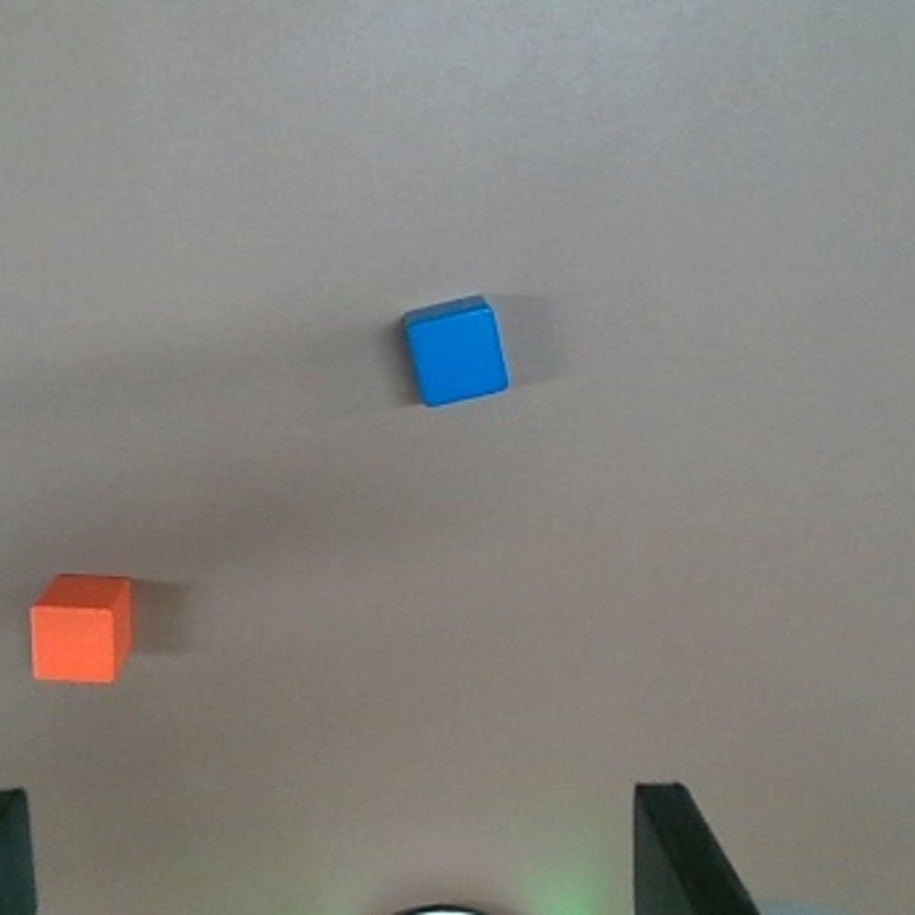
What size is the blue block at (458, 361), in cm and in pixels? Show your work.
True size ≈ 5.4 cm
Endpoints: (446, 305), (467, 398)
Size in the image = √((467 − 446)² + (398 − 305)²) = 95 px
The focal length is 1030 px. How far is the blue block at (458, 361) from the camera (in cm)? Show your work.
Depth = focal length × true size / size in the image = 1030 × 5.4 / 95 = 58.5 cm
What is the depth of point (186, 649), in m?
0.674
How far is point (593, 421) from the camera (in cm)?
63.7
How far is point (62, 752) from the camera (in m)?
0.693
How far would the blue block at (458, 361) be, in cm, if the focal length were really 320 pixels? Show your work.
Depth = focal length × true size / size in the image = 320 × 5.4 / 95 = 18.2 cm
